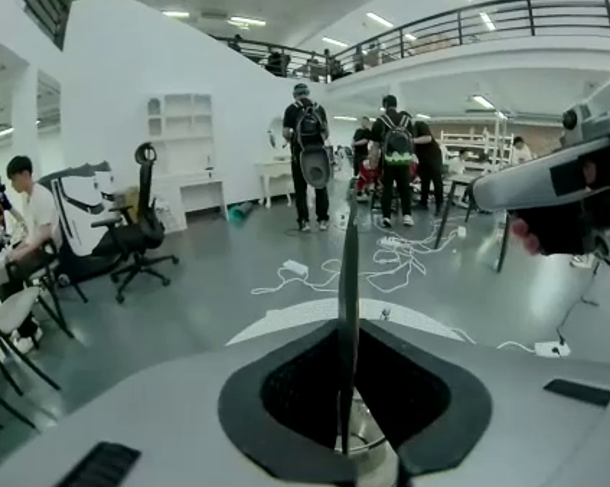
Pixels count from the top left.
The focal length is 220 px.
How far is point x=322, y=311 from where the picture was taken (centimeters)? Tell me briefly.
Along the camera's viewing axis, point x=322, y=311 is 55.2 centimeters out.

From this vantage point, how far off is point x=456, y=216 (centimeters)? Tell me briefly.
In camera coordinates, point x=456, y=216 has a depth of 317.5 centimeters.

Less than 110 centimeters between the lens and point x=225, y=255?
no

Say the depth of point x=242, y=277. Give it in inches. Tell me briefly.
The distance from the camera to point x=242, y=277 is 89.6 inches.

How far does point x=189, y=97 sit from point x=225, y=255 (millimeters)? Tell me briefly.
Point x=225, y=255 and point x=189, y=97 sit about 2995 millimeters from each other.

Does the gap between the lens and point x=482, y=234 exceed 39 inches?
yes

